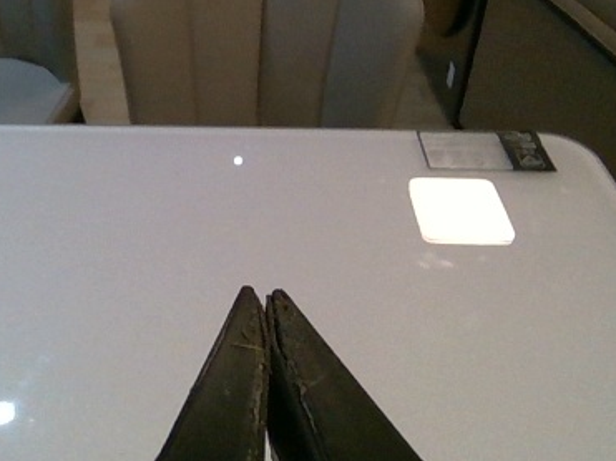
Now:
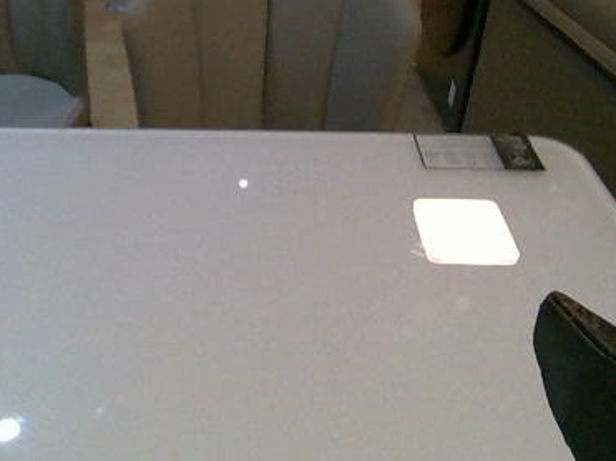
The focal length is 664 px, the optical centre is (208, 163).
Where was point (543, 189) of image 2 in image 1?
[554, 192]
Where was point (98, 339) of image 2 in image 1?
[83, 357]
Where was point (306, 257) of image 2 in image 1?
[304, 265]
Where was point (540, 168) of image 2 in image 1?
[551, 169]
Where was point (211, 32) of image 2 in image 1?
[204, 17]
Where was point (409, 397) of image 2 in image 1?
[414, 422]
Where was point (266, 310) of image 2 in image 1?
hidden
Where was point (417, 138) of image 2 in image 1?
[421, 136]
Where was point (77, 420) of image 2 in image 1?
[59, 450]
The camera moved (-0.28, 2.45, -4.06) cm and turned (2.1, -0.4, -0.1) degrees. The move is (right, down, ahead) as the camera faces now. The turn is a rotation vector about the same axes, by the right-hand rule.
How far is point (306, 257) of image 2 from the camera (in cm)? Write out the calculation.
Same point in image 1: (304, 265)
Lens distortion: small
With the camera's turn undone = (304, 265) rotated by (-2.1, 0.4, 0.1) degrees = (309, 290)
Shift in y = 290 - 257 = 33 px
Pixels from centre = 290 - 163 = 127 px
Depth = (focal length × move down - pixels from centre × move ahead) / shift = (664 × 2.45 - 127 × (-4.06)) / 33 = (1626.8 - (-515.62)) / 33 = 2142.42 / 33 = 64.9 cm
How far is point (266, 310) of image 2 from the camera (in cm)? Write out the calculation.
Same point in image 1: hidden, so can't triangulate
Depth ≈ 58.8 cm
